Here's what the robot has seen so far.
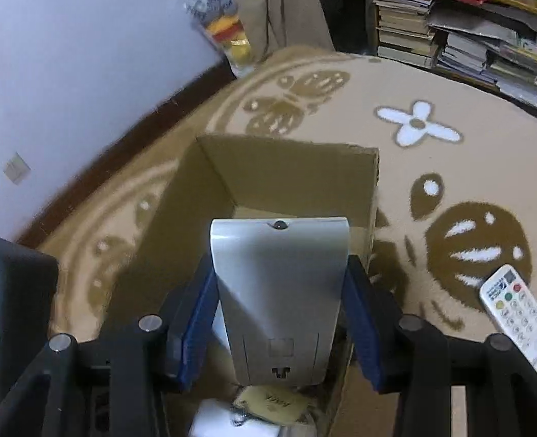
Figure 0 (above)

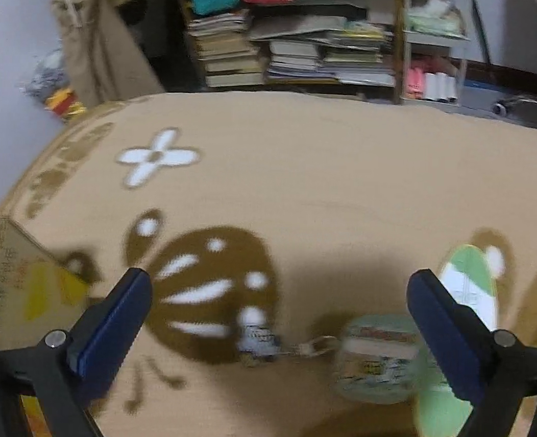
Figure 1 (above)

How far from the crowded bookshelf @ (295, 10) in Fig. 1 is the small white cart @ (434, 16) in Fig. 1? approx. 442 millimetres
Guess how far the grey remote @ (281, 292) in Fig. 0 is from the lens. approx. 116 millimetres
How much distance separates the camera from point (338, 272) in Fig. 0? approx. 113 millimetres
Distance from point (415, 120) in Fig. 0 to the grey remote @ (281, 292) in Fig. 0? approx. 331 millimetres
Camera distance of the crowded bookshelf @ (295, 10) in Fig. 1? approx. 846 millimetres
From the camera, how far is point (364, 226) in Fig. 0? approx. 282 millimetres
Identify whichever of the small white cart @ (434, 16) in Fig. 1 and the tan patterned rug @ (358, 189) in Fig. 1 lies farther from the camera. the small white cart
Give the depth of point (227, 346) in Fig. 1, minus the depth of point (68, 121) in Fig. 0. -716 millimetres
